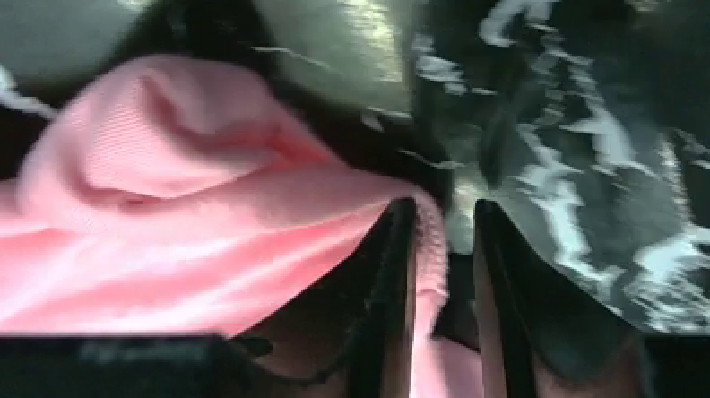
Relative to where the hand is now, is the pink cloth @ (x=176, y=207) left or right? left
